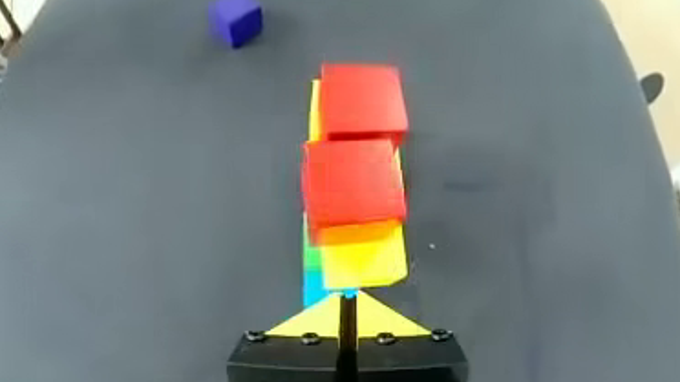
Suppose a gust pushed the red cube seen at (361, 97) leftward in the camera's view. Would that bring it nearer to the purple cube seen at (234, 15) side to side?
yes
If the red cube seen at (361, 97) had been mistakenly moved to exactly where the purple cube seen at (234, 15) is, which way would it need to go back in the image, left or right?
right
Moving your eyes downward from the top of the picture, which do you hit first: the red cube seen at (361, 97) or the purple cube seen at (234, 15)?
the purple cube
